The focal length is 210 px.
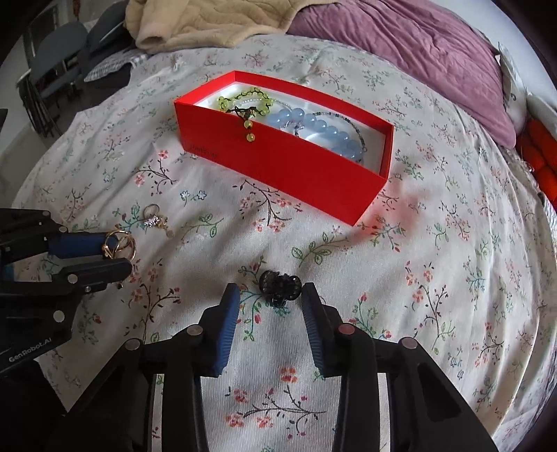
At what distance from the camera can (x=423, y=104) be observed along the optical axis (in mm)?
267

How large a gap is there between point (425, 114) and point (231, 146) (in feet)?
1.159

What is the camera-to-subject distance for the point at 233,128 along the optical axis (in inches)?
5.65

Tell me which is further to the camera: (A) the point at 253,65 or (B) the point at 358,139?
(A) the point at 253,65

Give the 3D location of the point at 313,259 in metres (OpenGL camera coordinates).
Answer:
(0.030, -0.017, -0.152)

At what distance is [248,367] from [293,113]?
0.632 ft

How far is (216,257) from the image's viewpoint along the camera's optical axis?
0.145 m

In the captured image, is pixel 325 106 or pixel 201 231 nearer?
pixel 201 231

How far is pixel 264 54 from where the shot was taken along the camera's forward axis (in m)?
0.311

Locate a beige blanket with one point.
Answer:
[195, 24]

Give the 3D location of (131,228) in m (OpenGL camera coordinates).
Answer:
(-0.116, 0.005, -0.148)

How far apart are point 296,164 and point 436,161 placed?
228 millimetres

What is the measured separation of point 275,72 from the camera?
1.007 feet

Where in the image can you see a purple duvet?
(417,45)

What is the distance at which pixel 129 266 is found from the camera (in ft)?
0.417

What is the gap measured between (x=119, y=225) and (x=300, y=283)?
152 millimetres

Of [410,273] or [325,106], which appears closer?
[410,273]

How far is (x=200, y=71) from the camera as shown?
0.308 m

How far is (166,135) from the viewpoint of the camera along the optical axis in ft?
0.645
